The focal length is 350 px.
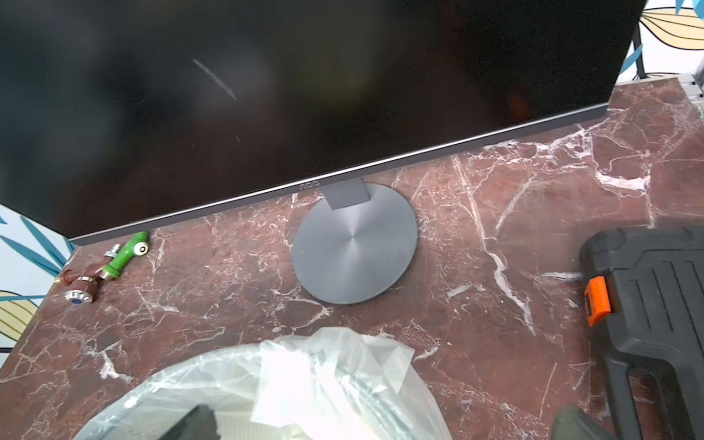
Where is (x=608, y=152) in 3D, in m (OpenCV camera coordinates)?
(0.384, -0.095, 0.488)

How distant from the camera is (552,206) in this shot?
1.543ft

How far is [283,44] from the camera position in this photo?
0.261 metres

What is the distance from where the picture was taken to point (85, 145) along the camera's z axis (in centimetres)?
33.3

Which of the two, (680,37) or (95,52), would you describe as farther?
(680,37)

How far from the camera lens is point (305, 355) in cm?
18.0

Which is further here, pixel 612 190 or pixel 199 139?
pixel 612 190

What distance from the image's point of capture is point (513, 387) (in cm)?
37.3

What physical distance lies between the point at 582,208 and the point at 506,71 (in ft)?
0.910

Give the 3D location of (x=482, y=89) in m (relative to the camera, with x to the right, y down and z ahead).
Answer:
(0.115, -0.106, 0.295)

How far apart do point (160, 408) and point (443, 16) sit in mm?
295

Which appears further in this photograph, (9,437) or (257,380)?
(9,437)

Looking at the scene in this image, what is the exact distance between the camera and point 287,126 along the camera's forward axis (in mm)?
323

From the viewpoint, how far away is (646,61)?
0.539m

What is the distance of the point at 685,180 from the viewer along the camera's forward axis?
1.407 ft

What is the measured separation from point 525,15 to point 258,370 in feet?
0.931

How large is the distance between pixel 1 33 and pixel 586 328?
22.26 inches

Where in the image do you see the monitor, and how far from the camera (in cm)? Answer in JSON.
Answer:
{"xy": [271, 52], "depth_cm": 26.5}
